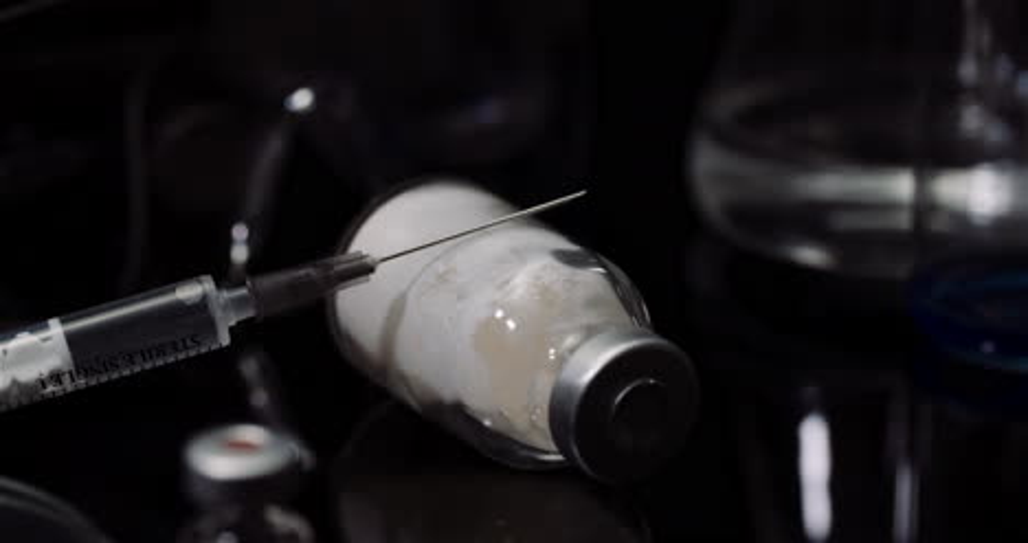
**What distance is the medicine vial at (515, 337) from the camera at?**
30.8 centimetres.

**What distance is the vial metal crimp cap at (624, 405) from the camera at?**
30.3 centimetres.

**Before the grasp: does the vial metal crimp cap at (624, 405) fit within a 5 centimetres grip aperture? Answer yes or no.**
Yes.

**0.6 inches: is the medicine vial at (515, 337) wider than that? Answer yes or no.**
Yes.

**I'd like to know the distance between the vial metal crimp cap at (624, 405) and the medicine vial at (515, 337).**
1.7 centimetres.

